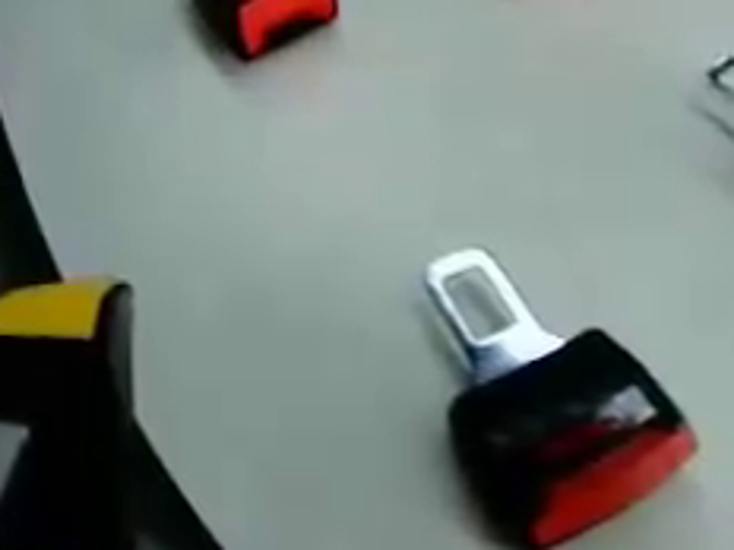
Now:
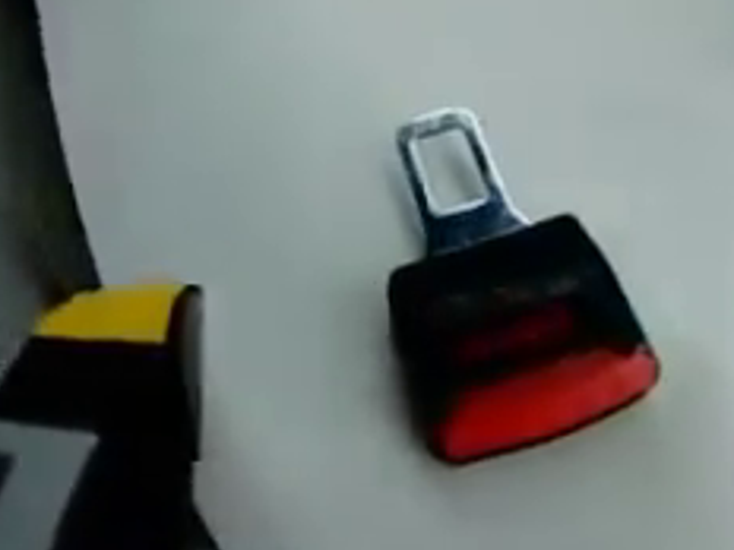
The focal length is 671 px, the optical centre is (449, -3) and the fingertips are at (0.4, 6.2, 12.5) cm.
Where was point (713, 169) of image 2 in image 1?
[696, 270]
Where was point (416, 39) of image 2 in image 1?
[413, 183]
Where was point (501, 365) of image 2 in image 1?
[568, 461]
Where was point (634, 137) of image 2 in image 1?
[625, 252]
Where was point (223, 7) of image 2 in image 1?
[221, 164]
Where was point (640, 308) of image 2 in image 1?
[673, 393]
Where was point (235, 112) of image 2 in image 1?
[258, 265]
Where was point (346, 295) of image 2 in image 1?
[410, 423]
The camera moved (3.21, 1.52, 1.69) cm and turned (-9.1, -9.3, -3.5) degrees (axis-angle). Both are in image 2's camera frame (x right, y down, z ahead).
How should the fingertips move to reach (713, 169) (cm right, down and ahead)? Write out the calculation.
In image 1: (696, 270)
Lens distortion: too large to triangulate
Depth ≈ 17.3 cm
Right of the camera ≈ 7.4 cm
Down from the camera ≈ 4.8 cm
From the fingertips = (right, down, depth) − fingertips = (7.4, 4.8, 17.3) − (0.4, 6.2, 12.5) = (7.0, -1.4, 4.8) cm
Would closing now pinch that exact spot? no
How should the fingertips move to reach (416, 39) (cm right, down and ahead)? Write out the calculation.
In image 1: (413, 183)
Lens distortion: small
Without the rotation = (413, 183) rotated by (9.1, 9.3, 3.5) degrees = (514, 73)
Parallax in x = 514 − 416 = 98 px
Pixels from centre = 514 − 449 = 65 px
Depth = (focal length × move right − pixels from centre × move ahead) / parallax = (671 × 3.21 − 65 × 1.69) / 98 = (2153.91 − 109.85) / 98 = 2044.06 / 98 = 20.9 cm
Right of the camera = (x − centre x) × depth / focal length = (416 − 449) × 20.9 / 671 = -1.0 cm
Down from the camera = (y − centre y) × depth / focal length = (39 − (-3)) × 20.9 / 671 = 1.3 cm
From the fingertips = (right, down, depth) − fingertips = (-1.0, 1.3, 20.9) − (0.4, 6.2, 12.5) = (-1.4, -4.9, 8.4) cm
Would closing now pinch that exact spot? no
